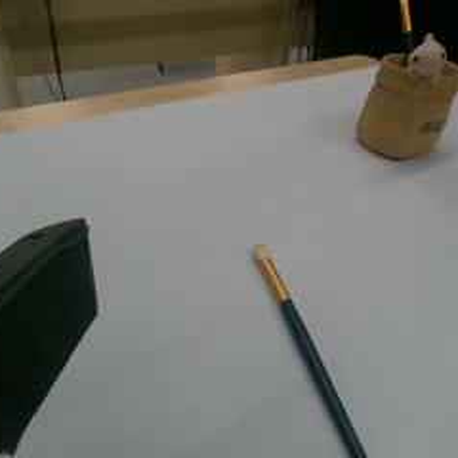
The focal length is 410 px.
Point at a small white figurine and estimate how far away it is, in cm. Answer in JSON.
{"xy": [430, 56], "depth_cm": 32.4}
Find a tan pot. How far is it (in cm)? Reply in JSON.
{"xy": [407, 107], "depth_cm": 35.4}
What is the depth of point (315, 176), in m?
0.35
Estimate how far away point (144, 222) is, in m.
0.28
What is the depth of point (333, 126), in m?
0.43
